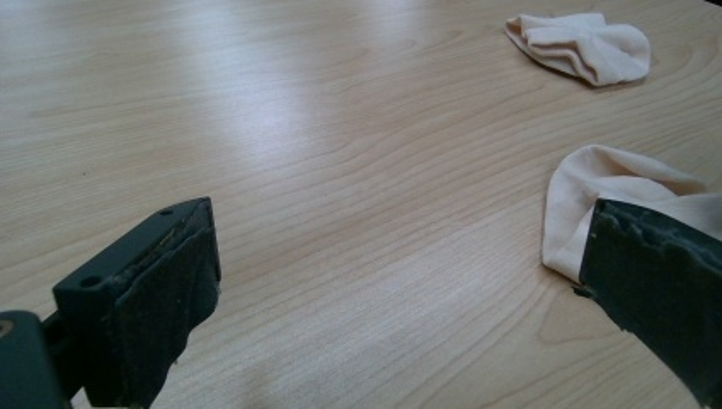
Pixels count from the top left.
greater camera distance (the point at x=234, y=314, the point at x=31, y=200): point at x=31, y=200
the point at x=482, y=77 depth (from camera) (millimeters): 261
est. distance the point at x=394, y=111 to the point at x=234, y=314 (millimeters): 148
